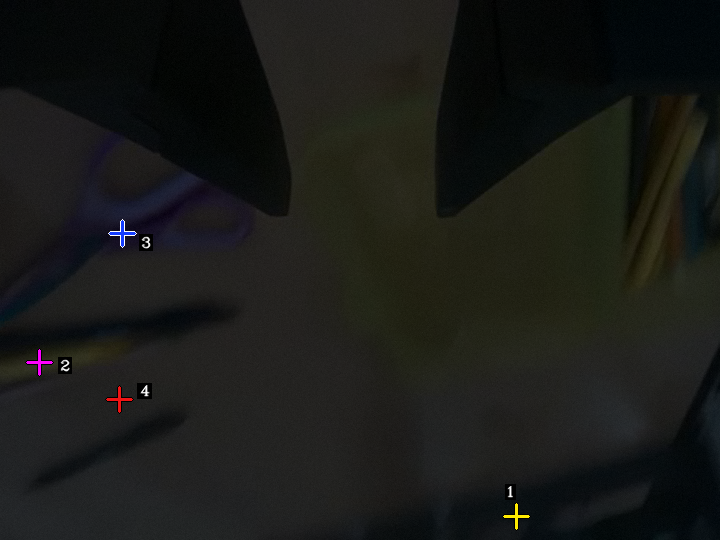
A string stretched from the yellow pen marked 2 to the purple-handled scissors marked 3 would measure 12 cm.
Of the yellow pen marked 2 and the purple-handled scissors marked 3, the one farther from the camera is the yellow pen.
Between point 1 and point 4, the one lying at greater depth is point 1.
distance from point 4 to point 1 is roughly 49 cm
